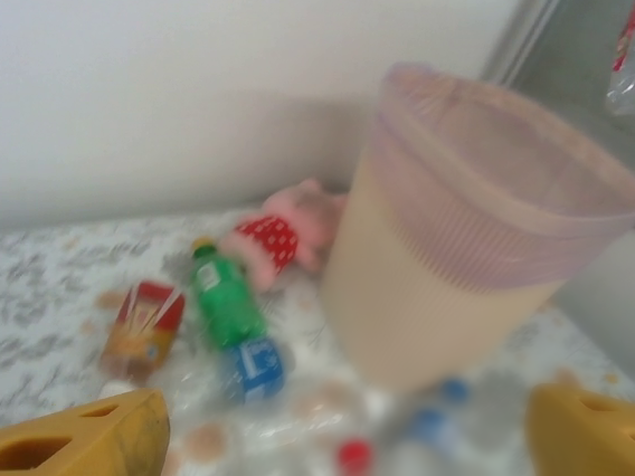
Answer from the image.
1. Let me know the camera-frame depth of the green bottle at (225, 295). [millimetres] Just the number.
488
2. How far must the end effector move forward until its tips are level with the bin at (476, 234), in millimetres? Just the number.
249
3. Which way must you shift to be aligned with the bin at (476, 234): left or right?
right
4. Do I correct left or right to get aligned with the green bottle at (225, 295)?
left
